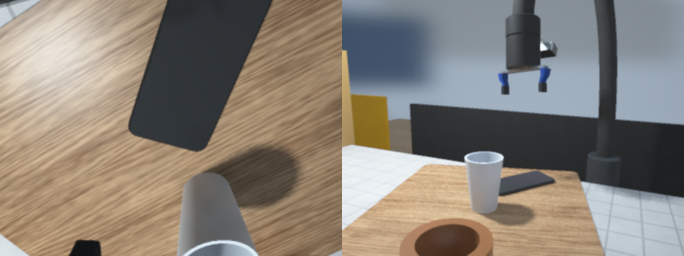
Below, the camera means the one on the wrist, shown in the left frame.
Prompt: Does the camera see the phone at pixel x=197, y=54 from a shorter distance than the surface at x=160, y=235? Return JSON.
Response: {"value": true}

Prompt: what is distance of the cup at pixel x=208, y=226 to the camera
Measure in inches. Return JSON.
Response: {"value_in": 11.2}

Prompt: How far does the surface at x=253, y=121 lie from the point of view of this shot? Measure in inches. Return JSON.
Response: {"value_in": 12.9}

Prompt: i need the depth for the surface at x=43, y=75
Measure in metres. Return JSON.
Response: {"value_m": 0.304}

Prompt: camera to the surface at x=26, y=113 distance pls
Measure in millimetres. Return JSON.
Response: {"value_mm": 321}

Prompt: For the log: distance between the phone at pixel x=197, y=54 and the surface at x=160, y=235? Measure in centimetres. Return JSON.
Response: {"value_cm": 20.8}

